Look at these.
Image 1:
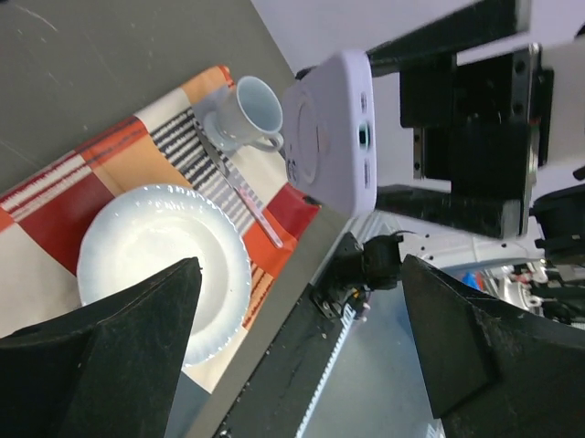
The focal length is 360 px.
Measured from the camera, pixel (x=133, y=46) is 48.6 cm away.
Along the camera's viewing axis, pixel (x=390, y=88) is 76.0 cm out.
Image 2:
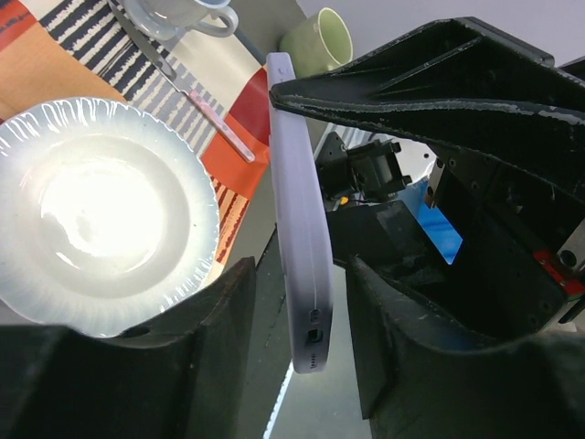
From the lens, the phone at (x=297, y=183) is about 10.7 cm away.
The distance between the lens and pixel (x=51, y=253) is 29.0 cm.
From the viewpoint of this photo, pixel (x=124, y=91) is 36.7 cm away.
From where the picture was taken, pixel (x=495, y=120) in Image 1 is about 19.4 cm away.
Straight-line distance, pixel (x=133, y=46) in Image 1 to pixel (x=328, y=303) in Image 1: 50.2 cm.
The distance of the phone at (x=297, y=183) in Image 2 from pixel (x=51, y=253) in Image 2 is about 27.5 cm.
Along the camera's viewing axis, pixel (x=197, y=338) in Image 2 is 7.3 cm out.
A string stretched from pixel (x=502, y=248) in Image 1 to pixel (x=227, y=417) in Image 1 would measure 43.9 cm.
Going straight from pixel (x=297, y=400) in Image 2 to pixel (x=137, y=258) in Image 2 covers 30.2 cm.
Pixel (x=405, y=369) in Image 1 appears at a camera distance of 78.0 cm.
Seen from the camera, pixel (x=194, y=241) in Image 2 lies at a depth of 37.0 cm.
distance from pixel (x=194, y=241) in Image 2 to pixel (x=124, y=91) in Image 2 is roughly 17.2 cm
